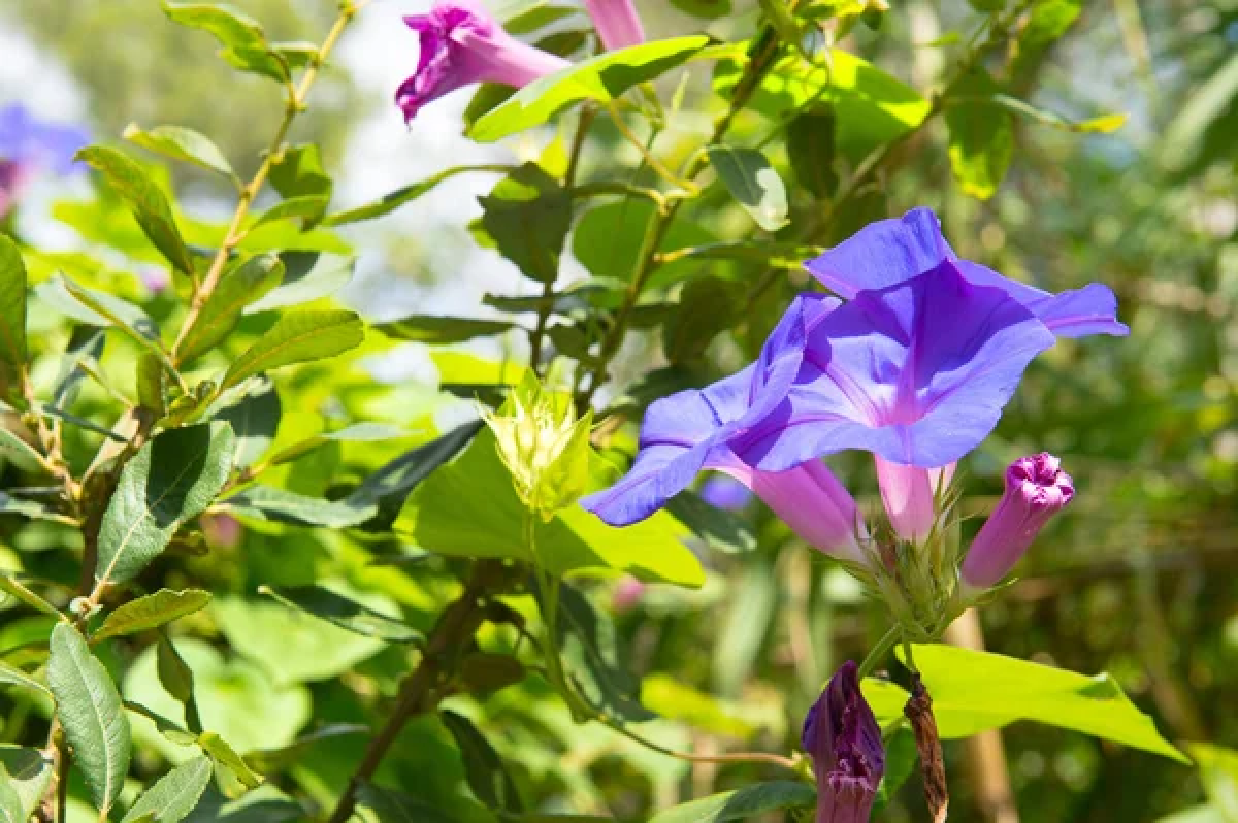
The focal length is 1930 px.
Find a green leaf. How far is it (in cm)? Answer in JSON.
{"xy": [1018, 698], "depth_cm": 45.5}
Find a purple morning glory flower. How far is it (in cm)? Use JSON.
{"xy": [929, 250], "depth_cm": 39.4}
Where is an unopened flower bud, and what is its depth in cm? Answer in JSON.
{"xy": [543, 446], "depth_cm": 40.3}
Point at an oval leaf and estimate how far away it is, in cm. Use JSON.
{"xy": [161, 496], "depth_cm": 42.5}
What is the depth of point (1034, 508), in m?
0.40
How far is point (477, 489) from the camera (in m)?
0.47
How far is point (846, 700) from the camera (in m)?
0.39
